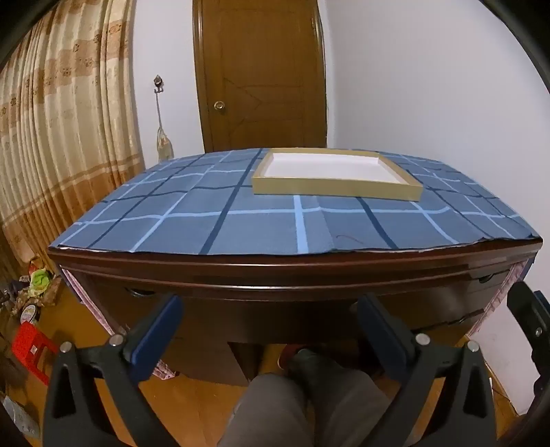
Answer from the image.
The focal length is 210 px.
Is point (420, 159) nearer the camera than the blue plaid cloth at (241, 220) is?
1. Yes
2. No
2. No

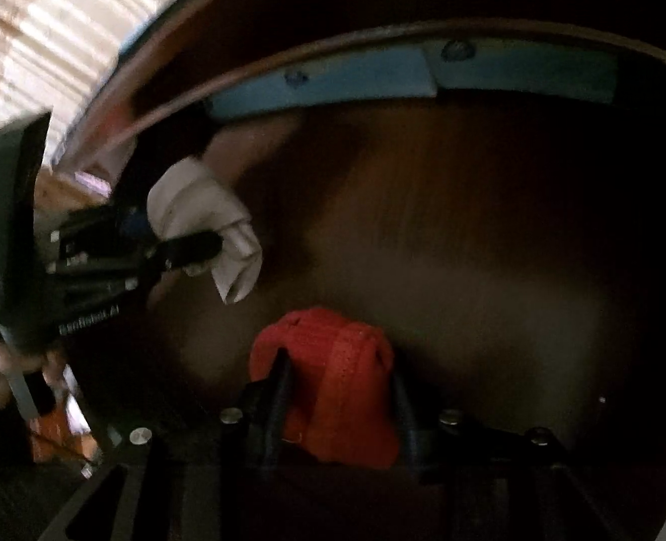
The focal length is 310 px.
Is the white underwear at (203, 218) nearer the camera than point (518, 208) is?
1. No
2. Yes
1. No

